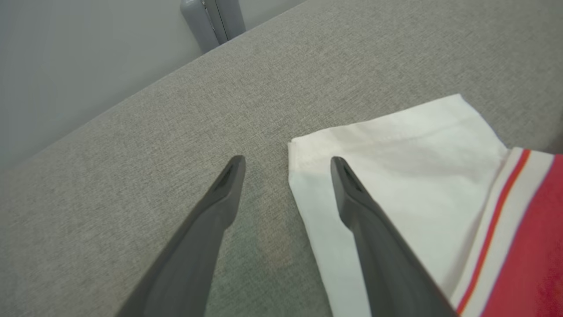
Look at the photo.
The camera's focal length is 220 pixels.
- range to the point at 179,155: 14.0cm
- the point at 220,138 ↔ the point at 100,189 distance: 8.4cm
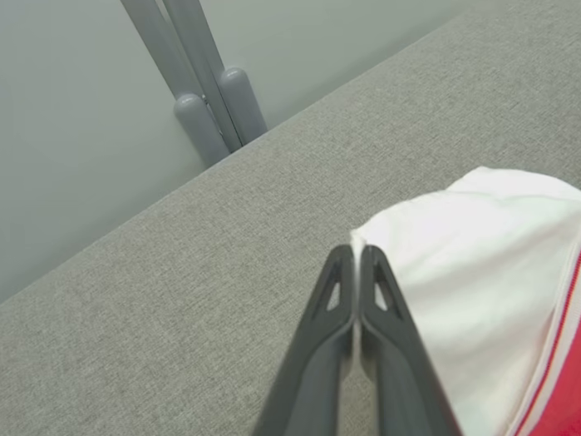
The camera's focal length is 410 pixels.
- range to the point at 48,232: 56.2cm
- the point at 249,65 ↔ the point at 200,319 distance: 43.6cm
